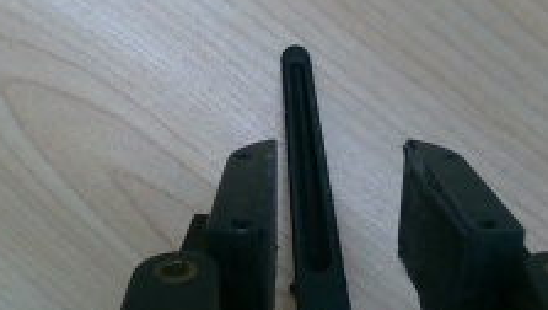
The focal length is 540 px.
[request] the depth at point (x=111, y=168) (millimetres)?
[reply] Roughly 144mm
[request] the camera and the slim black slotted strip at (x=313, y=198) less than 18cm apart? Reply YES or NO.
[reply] YES
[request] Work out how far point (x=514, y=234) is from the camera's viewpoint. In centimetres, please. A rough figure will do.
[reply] Roughly 7cm
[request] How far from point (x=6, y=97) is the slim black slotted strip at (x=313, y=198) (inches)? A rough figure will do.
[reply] Roughly 3in
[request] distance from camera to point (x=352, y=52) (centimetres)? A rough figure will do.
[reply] Roughly 15cm
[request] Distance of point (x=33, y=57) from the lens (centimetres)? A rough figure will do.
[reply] Roughly 15cm
